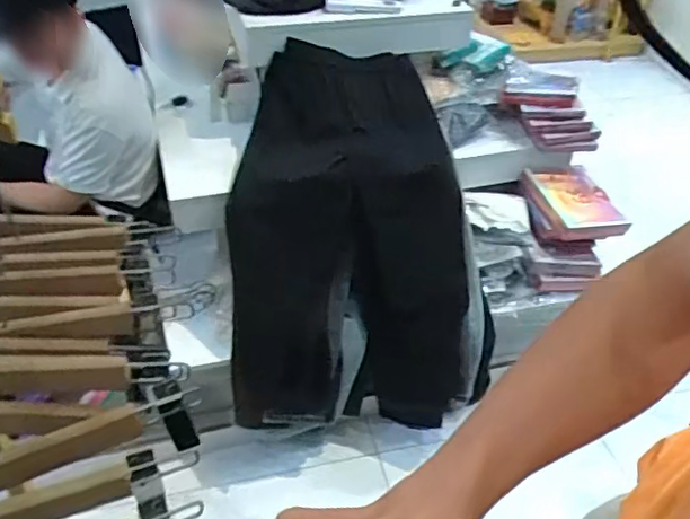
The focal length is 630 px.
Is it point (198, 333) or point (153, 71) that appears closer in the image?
point (198, 333)

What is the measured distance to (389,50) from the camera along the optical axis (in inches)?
59.94

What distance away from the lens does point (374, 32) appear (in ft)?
4.87

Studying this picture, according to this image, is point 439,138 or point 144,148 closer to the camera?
point 144,148

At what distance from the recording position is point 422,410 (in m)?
1.64

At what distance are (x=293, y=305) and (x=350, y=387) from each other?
27.8 centimetres

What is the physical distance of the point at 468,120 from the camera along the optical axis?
162.1cm

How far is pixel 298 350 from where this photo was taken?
1.52 metres

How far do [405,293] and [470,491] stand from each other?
3.907 feet

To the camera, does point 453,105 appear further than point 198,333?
Yes

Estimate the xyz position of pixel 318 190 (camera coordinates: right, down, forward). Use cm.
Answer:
(-5.9, -15.4, 140.8)

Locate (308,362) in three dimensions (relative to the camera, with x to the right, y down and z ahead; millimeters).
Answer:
(-89, 251, 1541)

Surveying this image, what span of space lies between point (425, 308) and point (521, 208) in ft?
1.15

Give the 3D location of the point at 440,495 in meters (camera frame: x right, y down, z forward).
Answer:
(0.056, 0.138, 0.372)

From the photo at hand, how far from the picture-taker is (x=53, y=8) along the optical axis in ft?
4.17

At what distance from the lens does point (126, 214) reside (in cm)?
150.3

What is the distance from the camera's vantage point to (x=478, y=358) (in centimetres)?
163.3

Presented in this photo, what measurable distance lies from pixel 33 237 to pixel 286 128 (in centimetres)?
85.4

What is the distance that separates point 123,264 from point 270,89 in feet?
2.93

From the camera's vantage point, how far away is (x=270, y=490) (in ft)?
4.98

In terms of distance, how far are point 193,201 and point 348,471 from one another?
2.502ft
